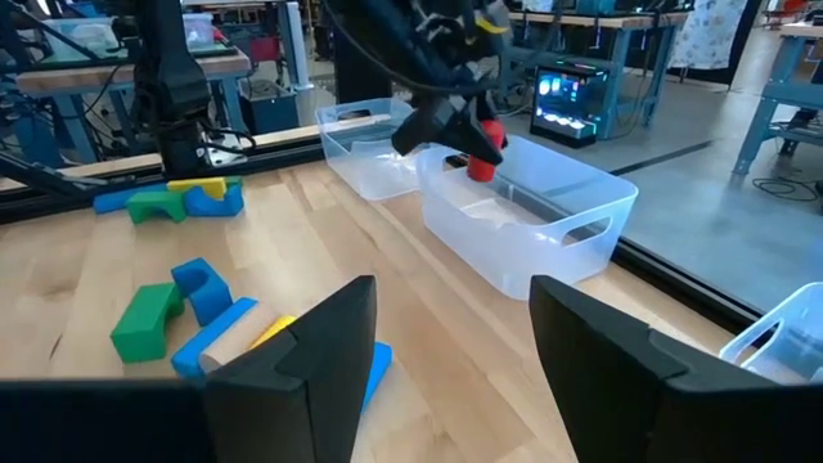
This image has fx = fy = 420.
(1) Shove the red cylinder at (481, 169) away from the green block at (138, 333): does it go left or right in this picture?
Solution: right
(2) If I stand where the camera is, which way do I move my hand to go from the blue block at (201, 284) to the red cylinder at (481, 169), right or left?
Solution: right
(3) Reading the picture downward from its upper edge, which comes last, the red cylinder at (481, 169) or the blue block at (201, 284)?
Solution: the blue block
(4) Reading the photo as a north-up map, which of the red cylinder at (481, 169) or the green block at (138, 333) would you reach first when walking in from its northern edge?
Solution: the red cylinder
